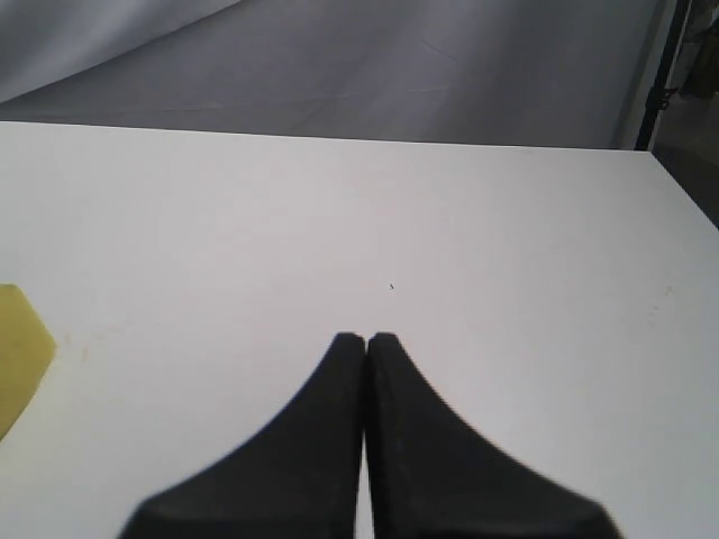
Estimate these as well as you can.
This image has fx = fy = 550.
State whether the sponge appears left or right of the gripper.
left
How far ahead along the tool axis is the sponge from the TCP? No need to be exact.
17 cm
